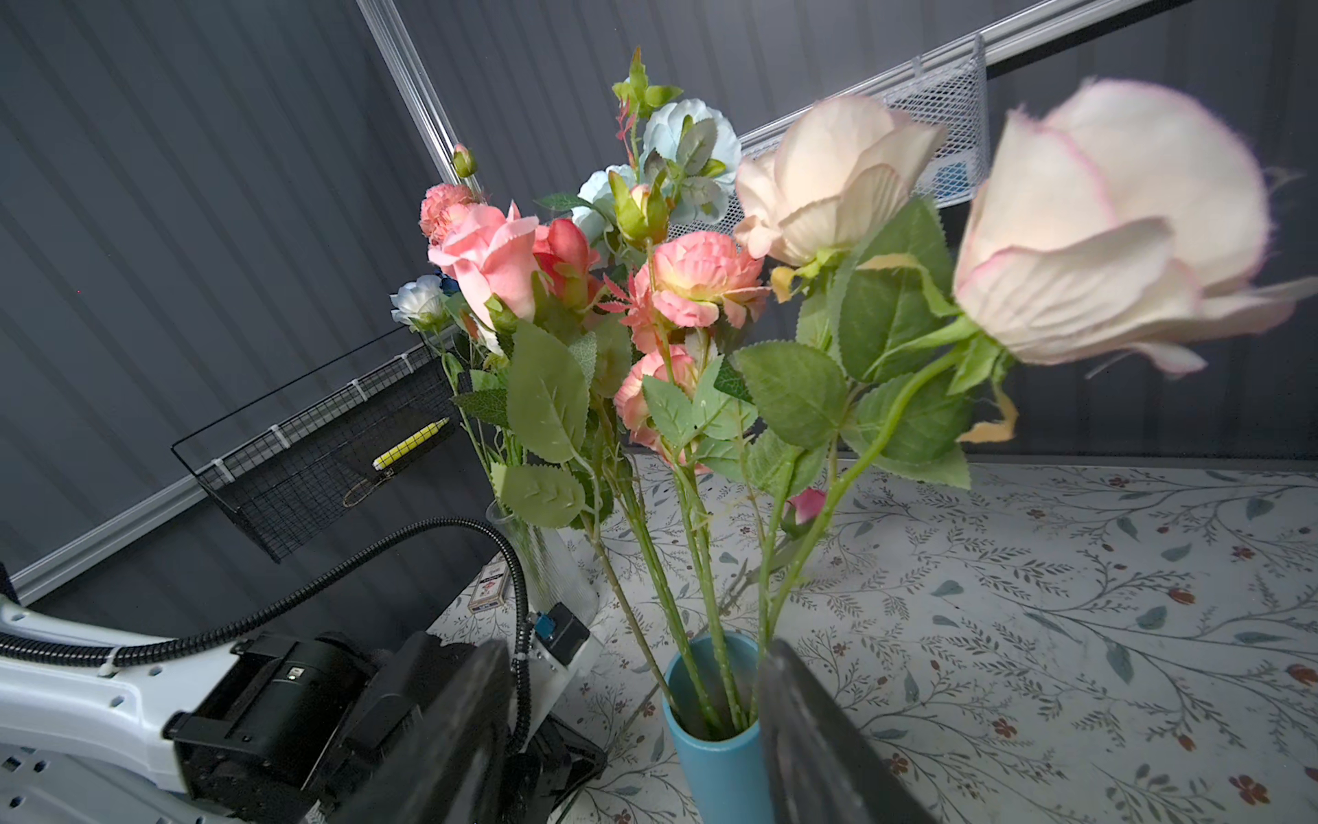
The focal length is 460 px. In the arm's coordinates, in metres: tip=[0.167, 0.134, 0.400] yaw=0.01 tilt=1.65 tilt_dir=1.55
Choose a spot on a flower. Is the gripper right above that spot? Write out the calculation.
Flower: at (826, 190)
Spot straight below the gripper: below the image
Offset right in the image ≈ 0.102 m
Offset up in the image ≈ 0.123 m
Image right, in the arm's axes = (cos(yaw), sin(yaw)) = (cos(0.01), sin(0.01)) = (1.000, 0.010)
Image up, in the arm's axes = (-sin(yaw), cos(yaw)) = (-0.010, 1.000)
Move = offset right × image right + offset up × image up = 0.102 × (1.000, 0.010) + 0.123 × (-0.010, 1.000) = (0.101, 0.124) m
Target = tip + move = (0.167, 0.134) + (0.101, 0.124) = (0.268, 0.258) m
Distance to move = √(0.101² + 0.124²) = 0.160 m
Lined up (within 0.02 m)? 0.160 ≥ 0.02, so no
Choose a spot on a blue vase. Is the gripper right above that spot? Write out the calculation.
Blue vase: at (721, 765)
Spot straight below the gripper: below the image
Offset right in the image ≈ -0.021 m
Offset up in the image ≈ 0.092 m
Image right, in the arm's axes = (cos(yaw), sin(yaw)) = (cos(0.01), sin(0.01)) = (1.000, 0.010)
Image up, in the arm's axes = (-sin(yaw), cos(yaw)) = (-0.010, 1.000)
Move = offset right × image right + offset up × image up = -0.021 × (1.000, 0.010) + 0.092 × (-0.010, 1.000) = (-0.022, 0.092) m
Target = tip + move = (0.167, 0.134) + (-0.022, 0.092) = (0.145, 0.226) m
Distance to move = √((-0.022)² + 0.092²) = 0.095 m
Lined up (within 0.02 m)? 0.095 ≥ 0.02, so no
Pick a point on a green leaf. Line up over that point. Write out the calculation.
Green leaf: at (793, 375)
Spot straight below the gripper: below the image
Offset right in the image ≈ 0.066 m
Offset up in the image ≈ 0.089 m
Image right, in the arm's axes = (cos(yaw), sin(yaw)) = (cos(0.01), sin(0.01)) = (1.000, 0.010)
Image up, in the arm's axes = (-sin(yaw), cos(yaw)) = (-0.010, 1.000)
Move = offset right × image right + offset up × image up = 0.066 × (1.000, 0.010) + 0.089 × (-0.010, 1.000) = (0.065, 0.090) m
Target = tip + move = (0.167, 0.134) + (0.065, 0.090) = (0.232, 0.224) m
Distance to move = √(0.065² + 0.090²) = 0.111 m
Lined up already (within 0.02 m)? 0.111 ≥ 0.02, so no
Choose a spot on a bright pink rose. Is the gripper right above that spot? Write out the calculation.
Bright pink rose: at (482, 255)
Spot straight below the gripper: below the image
Offset right in the image ≈ -0.042 m
Offset up in the image ≈ 0.159 m
Image right, in the arm's axes = (cos(yaw), sin(yaw)) = (cos(0.01), sin(0.01)) = (1.000, 0.010)
Image up, in the arm's axes = (-sin(yaw), cos(yaw)) = (-0.010, 1.000)
Move = offset right × image right + offset up × image up = -0.042 × (1.000, 0.010) + 0.159 × (-0.010, 1.000) = (-0.044, 0.159) m
Target = tip + move = (0.167, 0.134) + (-0.044, 0.159) = (0.123, 0.293) m
Distance to move = √((-0.044)² + 0.159²) = 0.165 m
Lined up (within 0.02 m)? 0.165 ≥ 0.02, so no
